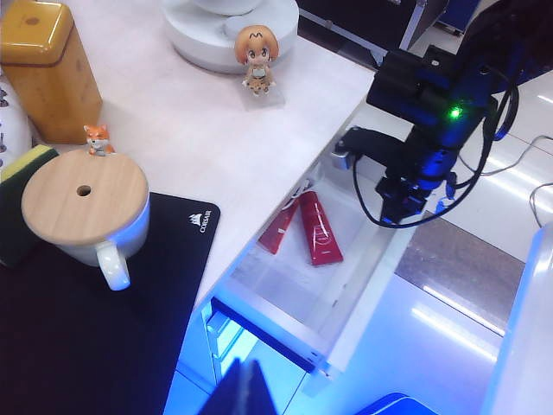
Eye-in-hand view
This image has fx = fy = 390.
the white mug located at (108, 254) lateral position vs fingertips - 142 mm left.
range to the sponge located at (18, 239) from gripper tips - 377 mm.
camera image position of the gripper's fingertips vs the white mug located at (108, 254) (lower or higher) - Lower.
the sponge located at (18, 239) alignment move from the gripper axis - 249 mm left; 131 mm down.
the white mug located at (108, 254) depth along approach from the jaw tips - 207 mm.
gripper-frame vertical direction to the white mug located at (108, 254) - Down.
